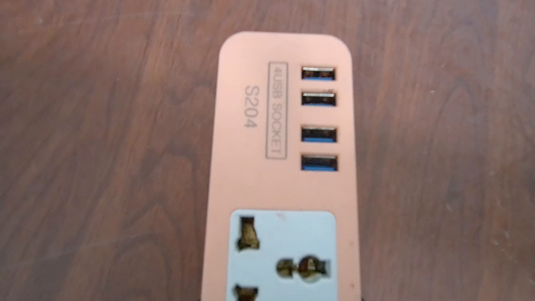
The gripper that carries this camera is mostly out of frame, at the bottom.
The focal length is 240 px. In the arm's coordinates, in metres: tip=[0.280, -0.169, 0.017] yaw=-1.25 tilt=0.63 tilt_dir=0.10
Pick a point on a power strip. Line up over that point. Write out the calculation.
Power strip: at (282, 175)
Where the gripper would land: (281, 300)
Error right in the image ≈ -0.002 m
Error up in the image ≈ 0.044 m
Image right, in the arm's axes = (cos(yaw), sin(yaw)) = (cos(-1.25), sin(-1.25)) = (0.315, -0.949)
Image up, in the arm's axes = (-sin(yaw), cos(yaw)) = (0.949, 0.315)
Move = error right * image right + error up * image up = -0.002 * (0.315, -0.949) + 0.044 * (0.949, 0.315) = (0.041, 0.016) m
Target = tip + move = (0.280, -0.169) + (0.041, 0.016) = (0.321, -0.153) m
Length of the move = sqrt(0.041^2 + 0.016^2) = 0.044 m
Already lined up (within 0.02 m)? 0.044 >= 0.02, so no
